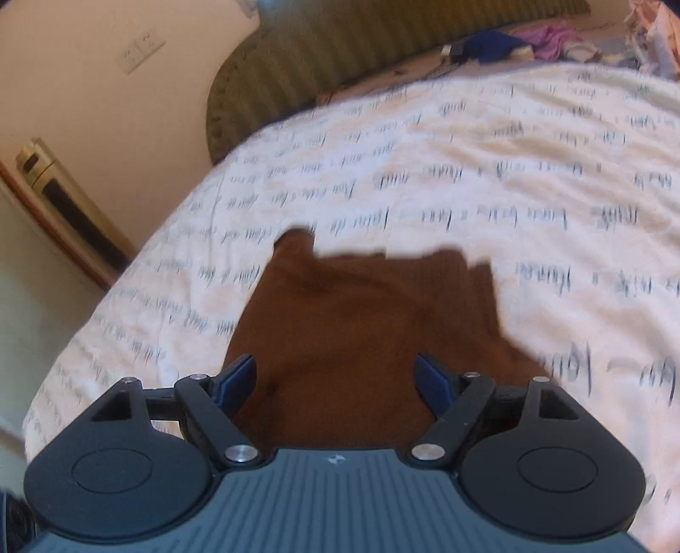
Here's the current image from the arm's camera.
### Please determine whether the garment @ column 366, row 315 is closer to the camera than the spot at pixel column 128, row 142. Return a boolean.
true

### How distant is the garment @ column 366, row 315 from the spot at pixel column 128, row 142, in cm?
111.6 cm

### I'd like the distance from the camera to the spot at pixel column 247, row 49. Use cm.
80.8 cm

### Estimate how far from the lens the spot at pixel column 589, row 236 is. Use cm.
17.7 cm

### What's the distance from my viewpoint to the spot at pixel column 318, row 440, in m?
0.146 m

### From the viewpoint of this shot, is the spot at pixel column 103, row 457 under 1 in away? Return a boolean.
false

